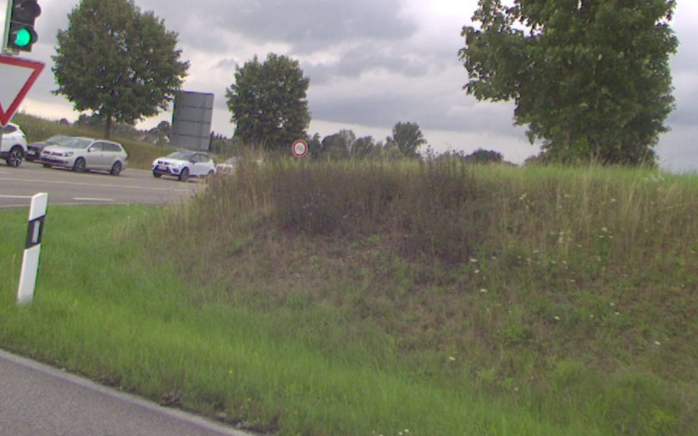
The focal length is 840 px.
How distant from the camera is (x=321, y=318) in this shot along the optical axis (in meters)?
8.19

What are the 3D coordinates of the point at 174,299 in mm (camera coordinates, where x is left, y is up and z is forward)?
(1834, -821, 8757)

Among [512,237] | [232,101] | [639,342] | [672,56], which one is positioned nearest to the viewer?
[639,342]

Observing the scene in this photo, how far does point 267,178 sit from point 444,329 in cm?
461

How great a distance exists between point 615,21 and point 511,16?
2.09 m

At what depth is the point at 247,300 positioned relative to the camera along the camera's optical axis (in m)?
8.98

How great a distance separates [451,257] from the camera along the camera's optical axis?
9084 mm

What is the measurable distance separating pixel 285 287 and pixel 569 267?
2968 millimetres

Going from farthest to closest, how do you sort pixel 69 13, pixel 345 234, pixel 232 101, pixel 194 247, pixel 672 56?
pixel 232 101
pixel 69 13
pixel 672 56
pixel 194 247
pixel 345 234

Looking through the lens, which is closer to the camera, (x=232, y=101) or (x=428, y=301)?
(x=428, y=301)

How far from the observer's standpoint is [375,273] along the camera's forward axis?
9033 mm

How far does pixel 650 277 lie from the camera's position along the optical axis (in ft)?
26.8

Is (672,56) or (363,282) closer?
(363,282)

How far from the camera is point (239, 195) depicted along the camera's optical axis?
38.9 feet

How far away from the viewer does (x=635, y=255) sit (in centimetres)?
839

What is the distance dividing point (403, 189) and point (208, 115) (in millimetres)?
50265

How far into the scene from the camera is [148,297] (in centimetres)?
892

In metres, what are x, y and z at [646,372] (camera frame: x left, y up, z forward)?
(-2.42, -1.20, 6.96)

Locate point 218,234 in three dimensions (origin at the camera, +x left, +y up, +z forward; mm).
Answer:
(1745, -216, 11084)

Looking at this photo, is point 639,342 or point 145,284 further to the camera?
point 145,284

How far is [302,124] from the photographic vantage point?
238 ft

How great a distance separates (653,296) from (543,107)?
8.16 metres

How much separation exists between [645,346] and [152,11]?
5284 centimetres
